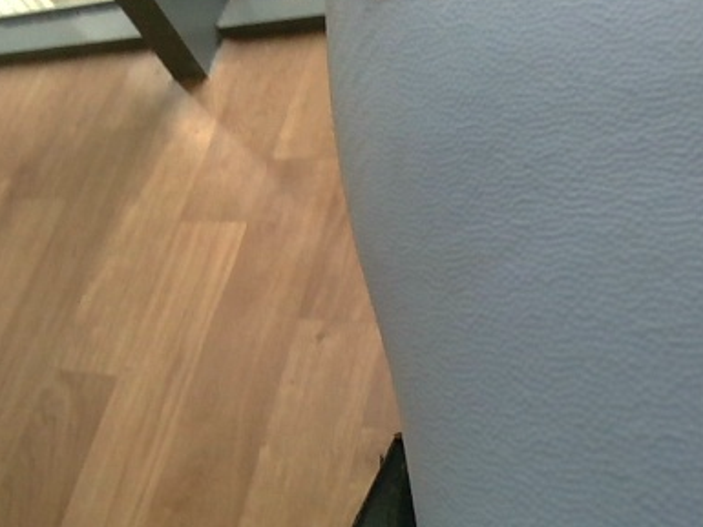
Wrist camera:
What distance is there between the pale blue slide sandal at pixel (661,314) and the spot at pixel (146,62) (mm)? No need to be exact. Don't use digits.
one thousand two hundred ninety-five millimetres
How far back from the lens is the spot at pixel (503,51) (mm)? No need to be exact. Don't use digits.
sixty-four millimetres
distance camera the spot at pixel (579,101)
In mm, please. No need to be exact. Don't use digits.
sixty-one millimetres
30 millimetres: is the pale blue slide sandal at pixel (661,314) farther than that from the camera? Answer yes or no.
yes
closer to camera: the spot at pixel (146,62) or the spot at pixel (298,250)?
the spot at pixel (298,250)
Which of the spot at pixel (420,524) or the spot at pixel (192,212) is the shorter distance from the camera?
the spot at pixel (420,524)
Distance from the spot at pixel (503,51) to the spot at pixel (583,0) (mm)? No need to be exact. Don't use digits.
eight millimetres
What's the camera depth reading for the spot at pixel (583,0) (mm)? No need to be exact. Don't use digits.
sixty-two millimetres
